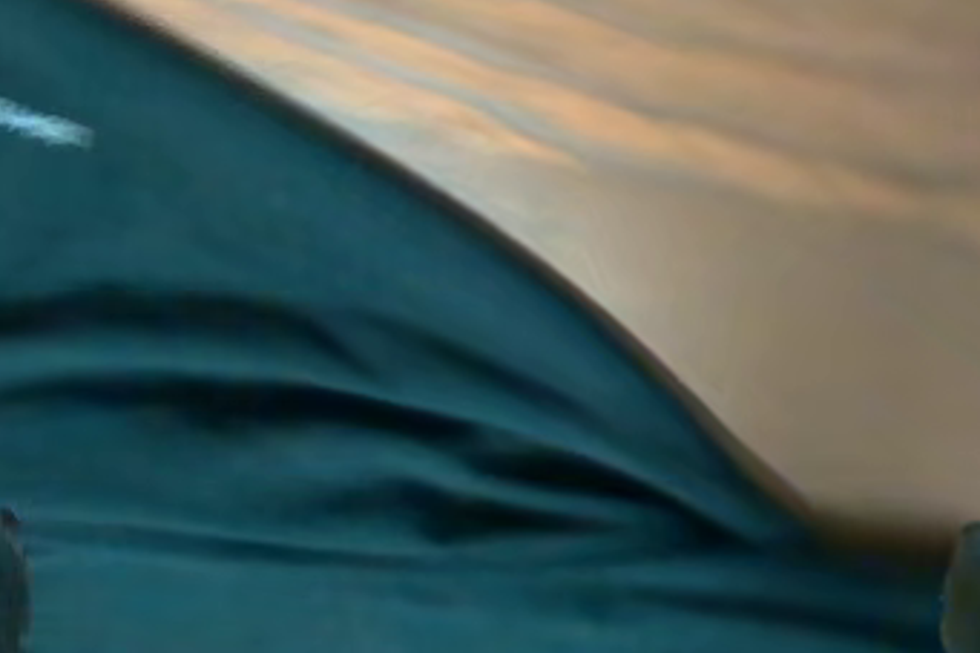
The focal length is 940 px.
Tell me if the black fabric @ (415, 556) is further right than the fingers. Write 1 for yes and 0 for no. 0
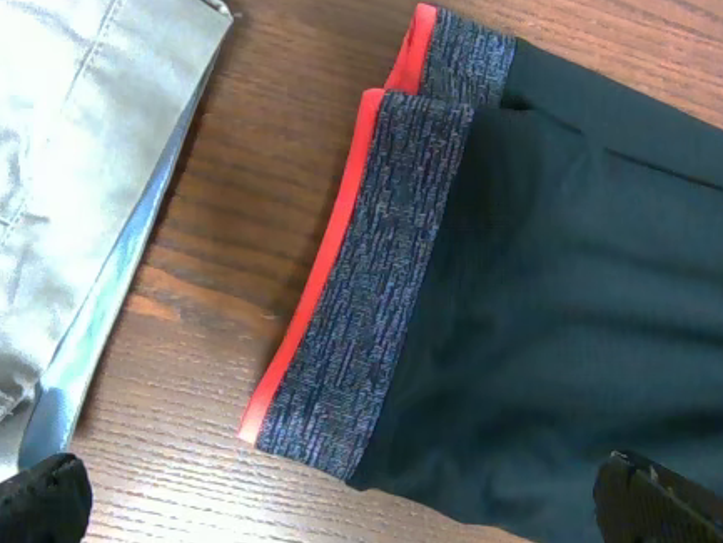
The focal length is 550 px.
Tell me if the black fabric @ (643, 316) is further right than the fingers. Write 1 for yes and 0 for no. 1
